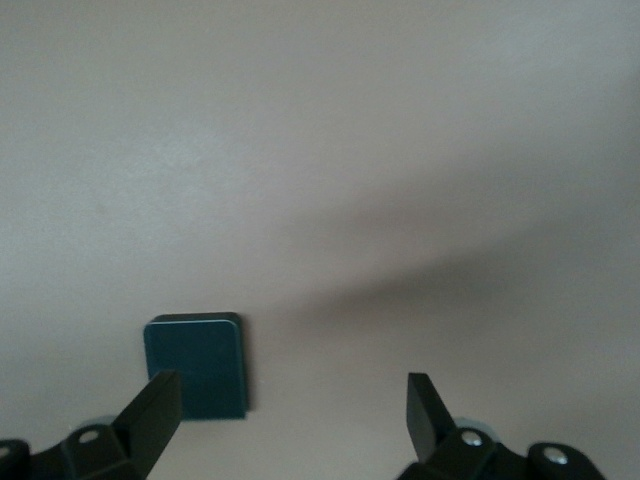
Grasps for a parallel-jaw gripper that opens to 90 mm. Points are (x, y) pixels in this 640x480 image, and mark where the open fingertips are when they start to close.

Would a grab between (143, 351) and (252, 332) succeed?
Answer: Yes

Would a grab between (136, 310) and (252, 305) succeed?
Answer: No

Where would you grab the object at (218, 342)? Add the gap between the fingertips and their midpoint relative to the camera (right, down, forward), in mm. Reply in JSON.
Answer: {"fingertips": [[143, 367], [256, 362]], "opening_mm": 90, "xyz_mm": [-96, 97, 304]}

